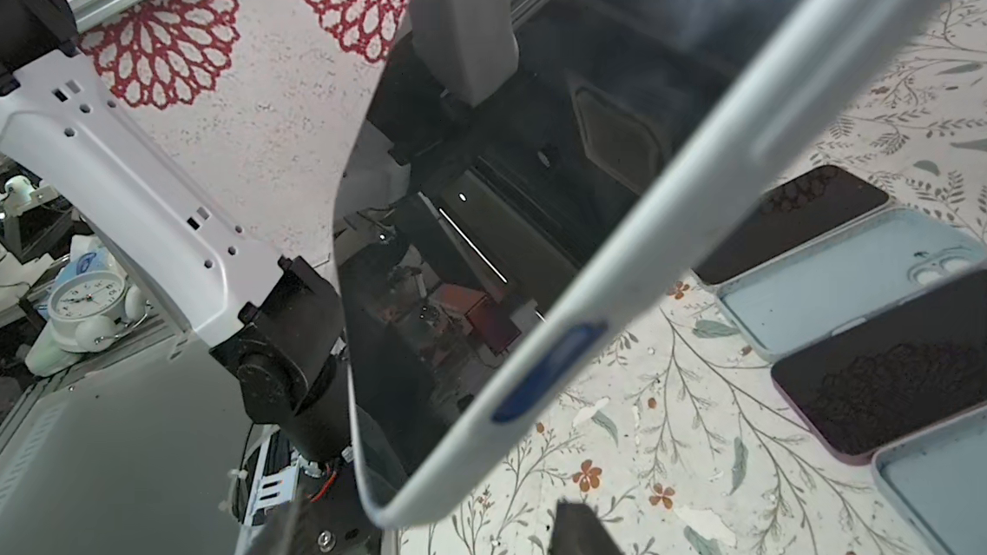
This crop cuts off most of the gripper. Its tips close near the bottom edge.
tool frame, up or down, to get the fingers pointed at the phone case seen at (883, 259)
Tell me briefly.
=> Move down.
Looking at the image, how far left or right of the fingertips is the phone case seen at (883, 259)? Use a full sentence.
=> Compared with the fingertips, the phone case seen at (883, 259) sits off to the side by 30.8 cm to the right.
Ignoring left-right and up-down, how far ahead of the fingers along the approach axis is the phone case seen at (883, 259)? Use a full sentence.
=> For the fingertips to be even with the phone case seen at (883, 259), the arm must advance 28.5 cm.
